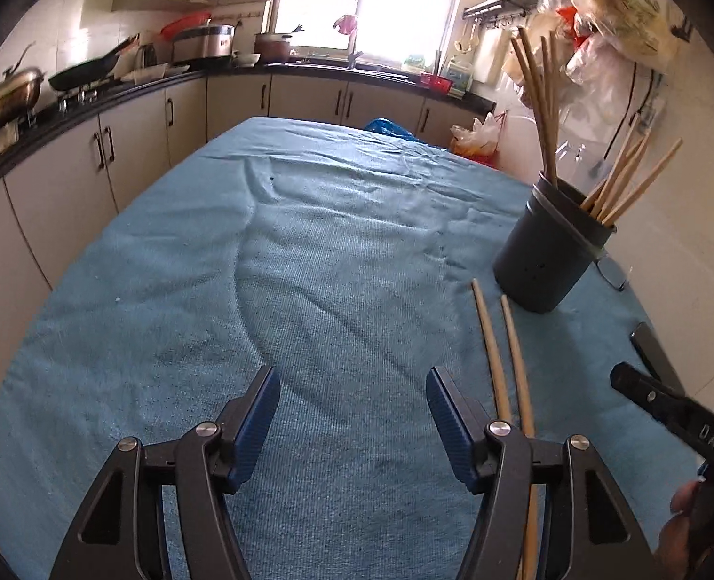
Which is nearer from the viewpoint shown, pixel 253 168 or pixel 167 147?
pixel 253 168

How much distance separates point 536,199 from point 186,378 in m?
0.259

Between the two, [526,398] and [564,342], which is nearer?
[526,398]

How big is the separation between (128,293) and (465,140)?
125.2 centimetres

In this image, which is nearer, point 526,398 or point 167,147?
point 526,398

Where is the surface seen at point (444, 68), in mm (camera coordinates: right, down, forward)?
(525, -1331, 1304)

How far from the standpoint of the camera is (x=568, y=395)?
161mm

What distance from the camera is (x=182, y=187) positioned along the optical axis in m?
0.242

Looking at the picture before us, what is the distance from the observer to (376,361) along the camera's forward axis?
0.512ft

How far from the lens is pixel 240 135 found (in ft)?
1.215

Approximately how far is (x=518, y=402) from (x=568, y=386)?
0.064 meters

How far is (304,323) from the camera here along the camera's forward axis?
0.163 meters

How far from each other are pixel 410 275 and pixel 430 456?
13.0cm

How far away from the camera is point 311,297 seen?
178 millimetres

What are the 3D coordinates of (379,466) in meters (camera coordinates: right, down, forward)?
(0.010, 0.081, 0.115)

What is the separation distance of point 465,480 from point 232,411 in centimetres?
7.6

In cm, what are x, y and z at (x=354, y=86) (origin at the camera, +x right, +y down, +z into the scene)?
(-0.9, -94.1, 109.9)

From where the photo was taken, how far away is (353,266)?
8.13 inches

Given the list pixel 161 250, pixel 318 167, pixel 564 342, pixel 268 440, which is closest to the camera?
pixel 268 440

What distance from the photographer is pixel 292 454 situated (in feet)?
0.365

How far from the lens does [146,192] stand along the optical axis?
0.742 feet

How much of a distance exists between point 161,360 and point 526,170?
1.144 m

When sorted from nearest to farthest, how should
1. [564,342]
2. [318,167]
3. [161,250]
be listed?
[161,250]
[564,342]
[318,167]
